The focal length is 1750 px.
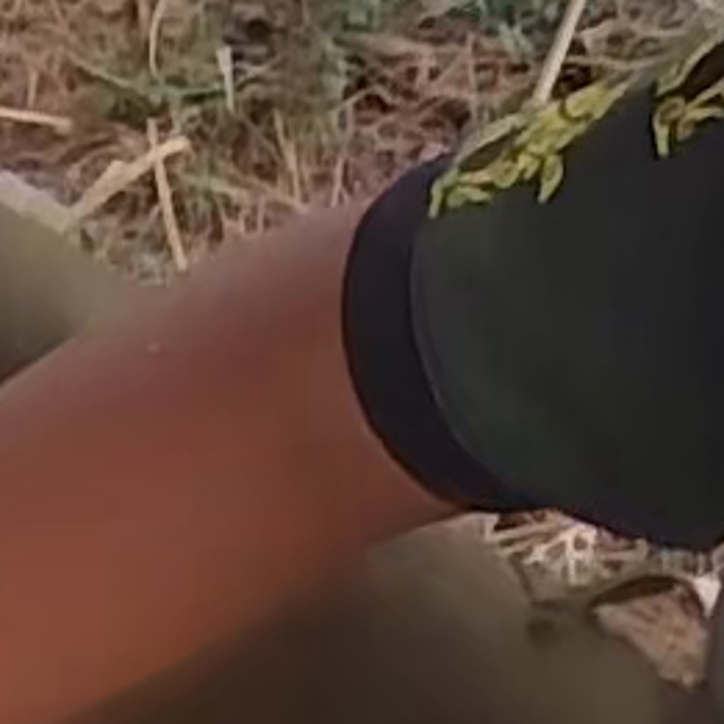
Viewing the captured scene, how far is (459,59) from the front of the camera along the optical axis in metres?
1.01

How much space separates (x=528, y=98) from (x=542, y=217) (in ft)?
2.29

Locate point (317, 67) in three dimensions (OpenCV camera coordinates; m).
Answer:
(-0.025, -0.169, 1.009)

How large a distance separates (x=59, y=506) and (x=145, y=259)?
0.60 m

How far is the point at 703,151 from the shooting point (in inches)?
12.32

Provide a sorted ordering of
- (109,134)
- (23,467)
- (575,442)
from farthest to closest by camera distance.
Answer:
(109,134)
(23,467)
(575,442)

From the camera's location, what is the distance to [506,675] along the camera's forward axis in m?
0.47

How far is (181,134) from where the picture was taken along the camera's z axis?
0.99 meters

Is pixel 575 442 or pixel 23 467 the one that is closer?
pixel 575 442

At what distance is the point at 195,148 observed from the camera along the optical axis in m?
0.99

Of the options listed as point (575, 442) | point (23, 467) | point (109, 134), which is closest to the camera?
point (575, 442)

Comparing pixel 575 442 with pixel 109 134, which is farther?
pixel 109 134

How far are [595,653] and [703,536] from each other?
13.1 cm

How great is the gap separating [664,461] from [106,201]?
0.68 metres

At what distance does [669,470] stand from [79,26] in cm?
79.6

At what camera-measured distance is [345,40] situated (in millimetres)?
1014

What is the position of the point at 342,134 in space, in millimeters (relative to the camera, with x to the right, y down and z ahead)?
(-11, -131, 1008)

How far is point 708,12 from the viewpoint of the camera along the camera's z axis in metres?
1.03

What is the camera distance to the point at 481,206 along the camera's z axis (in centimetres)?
35.6

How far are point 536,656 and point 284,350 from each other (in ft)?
0.42

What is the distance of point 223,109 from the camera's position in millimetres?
1011

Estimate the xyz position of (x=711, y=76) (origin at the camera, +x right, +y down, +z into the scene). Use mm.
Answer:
(64, -53, 318)
